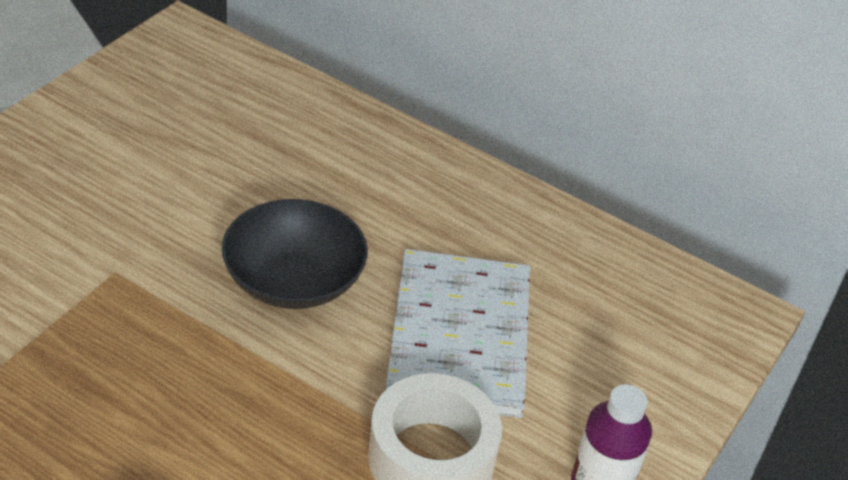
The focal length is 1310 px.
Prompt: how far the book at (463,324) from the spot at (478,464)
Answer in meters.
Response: 0.19 m.

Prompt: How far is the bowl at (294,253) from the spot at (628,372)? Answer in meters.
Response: 0.35 m.

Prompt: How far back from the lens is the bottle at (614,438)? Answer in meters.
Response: 1.06 m.

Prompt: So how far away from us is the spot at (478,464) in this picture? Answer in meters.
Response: 1.08 m.

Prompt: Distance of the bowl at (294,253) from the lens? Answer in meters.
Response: 1.30 m.

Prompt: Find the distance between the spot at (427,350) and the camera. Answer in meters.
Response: 1.21 m.

